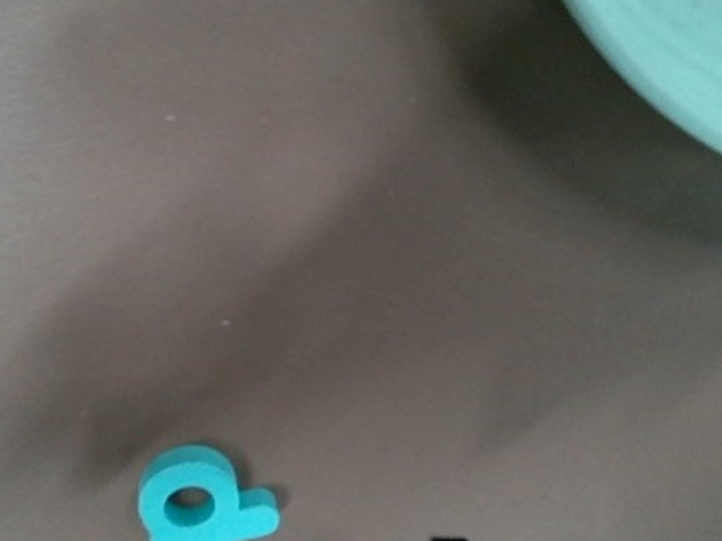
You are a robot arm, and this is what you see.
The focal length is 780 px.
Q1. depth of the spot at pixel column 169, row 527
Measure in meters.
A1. It's about 0.181 metres away.

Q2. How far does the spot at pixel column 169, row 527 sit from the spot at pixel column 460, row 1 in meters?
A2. Around 0.137 metres, point to point.

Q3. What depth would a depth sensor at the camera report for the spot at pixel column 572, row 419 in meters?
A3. Somewhere near 0.205 metres.

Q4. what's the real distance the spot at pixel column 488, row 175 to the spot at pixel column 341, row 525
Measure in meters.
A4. Estimated: 0.095 metres.

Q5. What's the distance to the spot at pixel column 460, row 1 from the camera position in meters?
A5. Roughly 0.171 metres from the viewpoint.

